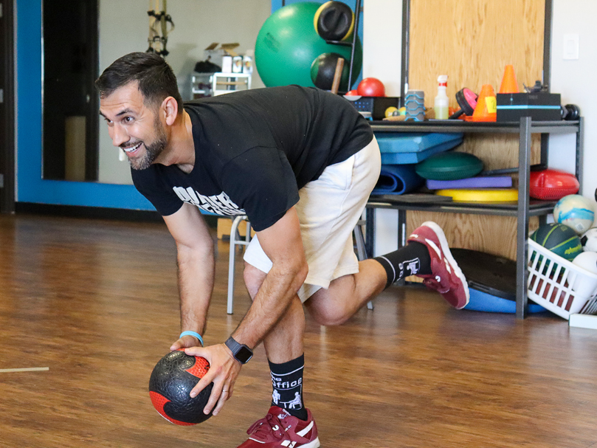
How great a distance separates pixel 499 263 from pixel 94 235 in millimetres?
3303

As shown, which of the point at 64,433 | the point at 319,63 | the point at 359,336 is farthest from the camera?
the point at 319,63

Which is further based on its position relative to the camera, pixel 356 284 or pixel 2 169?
pixel 2 169

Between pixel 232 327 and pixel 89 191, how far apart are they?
450 cm

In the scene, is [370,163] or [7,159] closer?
[370,163]

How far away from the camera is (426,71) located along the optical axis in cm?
438

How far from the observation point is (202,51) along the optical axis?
679 centimetres

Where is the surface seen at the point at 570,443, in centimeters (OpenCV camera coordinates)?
(68, 55, 214)

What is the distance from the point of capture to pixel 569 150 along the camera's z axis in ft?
13.3

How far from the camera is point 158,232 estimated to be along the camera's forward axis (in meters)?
6.47

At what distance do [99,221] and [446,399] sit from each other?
5273 mm

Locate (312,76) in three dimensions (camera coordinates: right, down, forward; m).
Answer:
(0.07, -0.73, 4.14)

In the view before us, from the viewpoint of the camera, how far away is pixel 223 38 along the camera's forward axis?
21.9ft

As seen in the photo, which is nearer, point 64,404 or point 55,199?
point 64,404

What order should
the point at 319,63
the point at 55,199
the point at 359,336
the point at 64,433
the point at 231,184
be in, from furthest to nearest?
1. the point at 55,199
2. the point at 319,63
3. the point at 359,336
4. the point at 64,433
5. the point at 231,184

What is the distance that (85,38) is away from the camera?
24.2 feet

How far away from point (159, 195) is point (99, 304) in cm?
187

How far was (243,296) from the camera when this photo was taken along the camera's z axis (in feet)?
13.4

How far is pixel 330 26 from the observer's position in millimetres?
4087

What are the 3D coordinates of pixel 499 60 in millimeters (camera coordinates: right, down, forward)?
(989, -808, 4170)

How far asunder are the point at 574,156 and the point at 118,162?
437 centimetres

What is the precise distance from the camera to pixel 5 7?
764 centimetres

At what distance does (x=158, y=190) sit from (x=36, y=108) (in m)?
6.20
